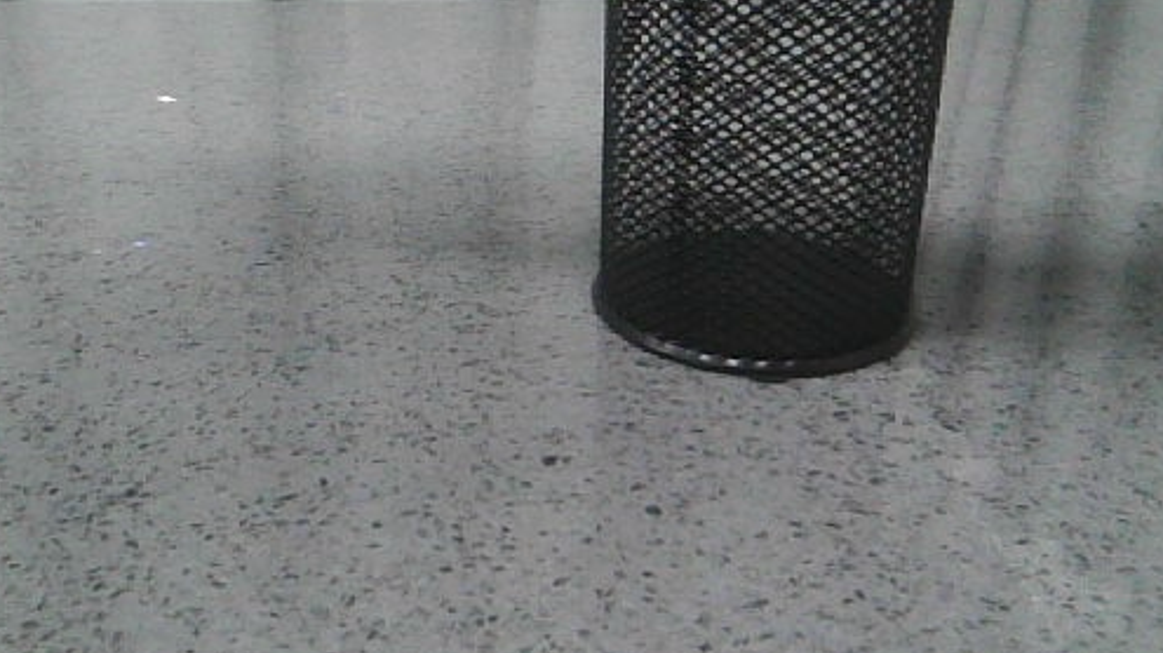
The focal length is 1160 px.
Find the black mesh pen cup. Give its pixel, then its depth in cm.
(776, 71), 24.3 cm
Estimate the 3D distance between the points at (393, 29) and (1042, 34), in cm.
39.4
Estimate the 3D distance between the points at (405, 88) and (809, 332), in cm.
46.1
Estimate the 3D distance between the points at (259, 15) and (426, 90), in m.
0.107
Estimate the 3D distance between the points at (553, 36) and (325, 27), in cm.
14.4
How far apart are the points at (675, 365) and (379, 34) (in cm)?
45.1
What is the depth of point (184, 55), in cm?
68.1
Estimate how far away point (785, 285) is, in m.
0.260
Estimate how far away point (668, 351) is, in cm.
27.6
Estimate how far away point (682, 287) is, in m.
0.271
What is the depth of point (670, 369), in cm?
27.4
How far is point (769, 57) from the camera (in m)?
0.241
